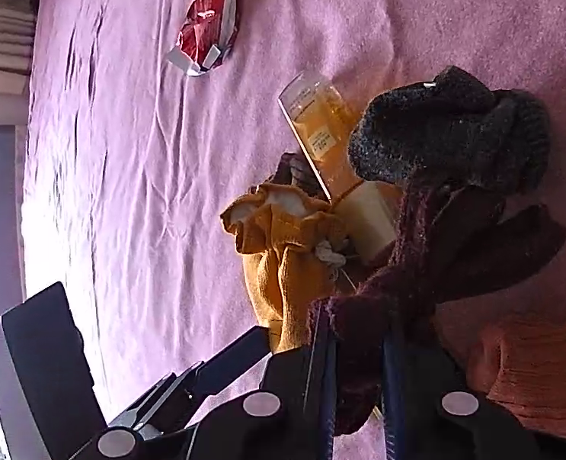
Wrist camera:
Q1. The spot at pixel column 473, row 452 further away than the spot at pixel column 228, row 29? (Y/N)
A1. N

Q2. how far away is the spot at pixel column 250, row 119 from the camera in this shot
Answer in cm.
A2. 35.6 centimeters

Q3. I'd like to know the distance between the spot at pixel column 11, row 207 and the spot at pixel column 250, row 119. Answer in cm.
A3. 202.3 centimeters

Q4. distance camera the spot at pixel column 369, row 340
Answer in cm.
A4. 11.6 centimeters

